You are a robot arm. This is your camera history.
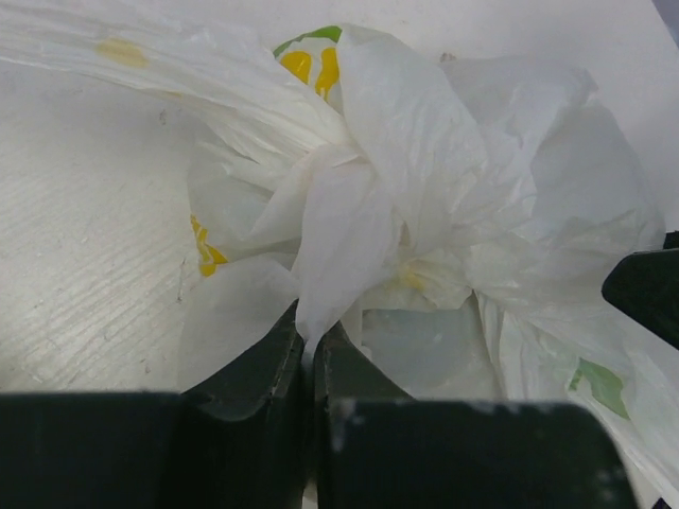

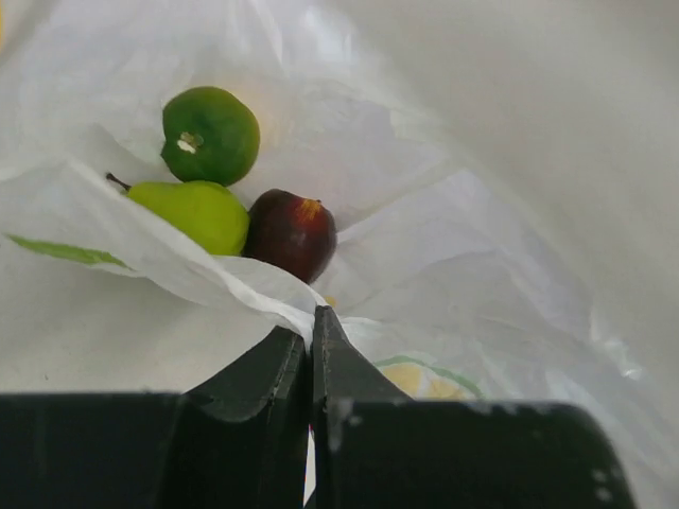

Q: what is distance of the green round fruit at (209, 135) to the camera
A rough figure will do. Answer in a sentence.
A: The distance between the lens and the green round fruit at (209, 135) is 28 centimetres.
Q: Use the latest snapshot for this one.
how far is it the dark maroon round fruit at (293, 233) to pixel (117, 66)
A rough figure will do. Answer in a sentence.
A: The 3D distance between the dark maroon round fruit at (293, 233) and pixel (117, 66) comes to 17 centimetres.
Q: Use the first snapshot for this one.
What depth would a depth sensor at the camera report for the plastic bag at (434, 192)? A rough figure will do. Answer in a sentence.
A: The plastic bag at (434, 192) has a depth from the camera of 13 centimetres.
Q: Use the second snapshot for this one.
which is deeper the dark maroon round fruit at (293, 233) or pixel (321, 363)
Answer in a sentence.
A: Between the dark maroon round fruit at (293, 233) and pixel (321, 363), the object deeper in the scene is the dark maroon round fruit at (293, 233).
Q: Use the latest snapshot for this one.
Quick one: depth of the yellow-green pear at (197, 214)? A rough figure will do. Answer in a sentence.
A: In camera coordinates, the yellow-green pear at (197, 214) has a depth of 26 centimetres.
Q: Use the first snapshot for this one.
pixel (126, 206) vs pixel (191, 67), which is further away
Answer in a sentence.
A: Of the two, pixel (126, 206) and pixel (191, 67), the farther is pixel (126, 206).
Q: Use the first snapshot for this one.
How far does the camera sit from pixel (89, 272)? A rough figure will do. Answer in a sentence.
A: Pixel (89, 272) has a depth from the camera of 21 centimetres.
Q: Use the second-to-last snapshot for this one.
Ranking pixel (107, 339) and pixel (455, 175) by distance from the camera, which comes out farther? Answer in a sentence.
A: Checking pixel (107, 339) against pixel (455, 175), the farther from the camera turns out to be pixel (107, 339).
